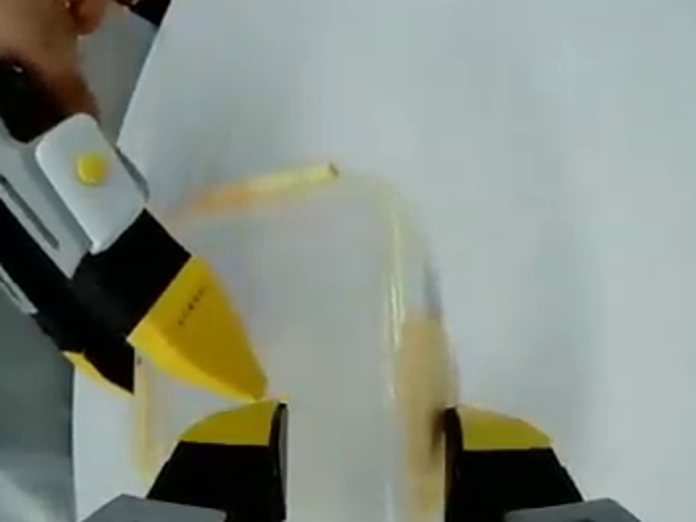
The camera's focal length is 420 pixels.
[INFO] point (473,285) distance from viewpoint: 19 cm.
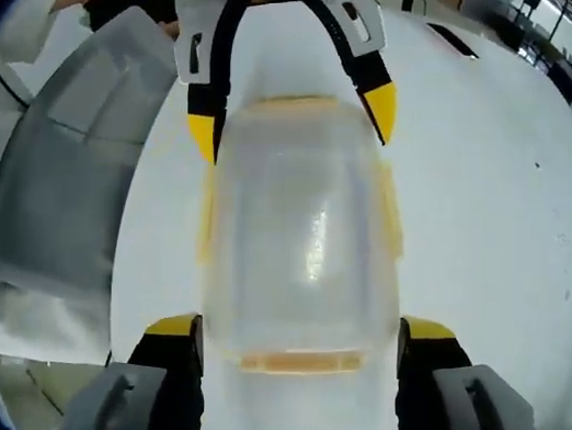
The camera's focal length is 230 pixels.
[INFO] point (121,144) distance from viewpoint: 25 cm.
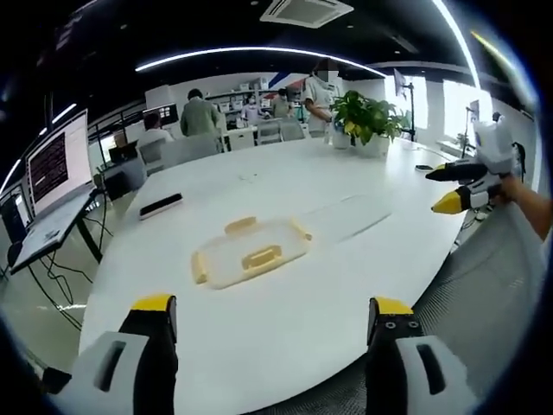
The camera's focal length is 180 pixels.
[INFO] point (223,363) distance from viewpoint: 14 cm.
